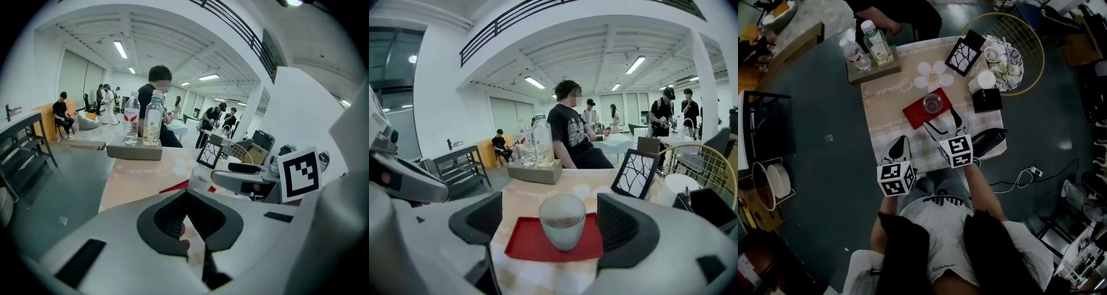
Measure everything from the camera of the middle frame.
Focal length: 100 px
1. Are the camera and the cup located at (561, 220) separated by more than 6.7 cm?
Yes.
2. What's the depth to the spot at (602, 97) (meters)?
4.578 m.
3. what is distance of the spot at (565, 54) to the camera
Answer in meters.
1.930 m.
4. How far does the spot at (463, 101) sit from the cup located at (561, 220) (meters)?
3.429 m.
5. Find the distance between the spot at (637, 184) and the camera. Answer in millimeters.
237 mm.
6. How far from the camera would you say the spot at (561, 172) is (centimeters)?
45.5 cm.
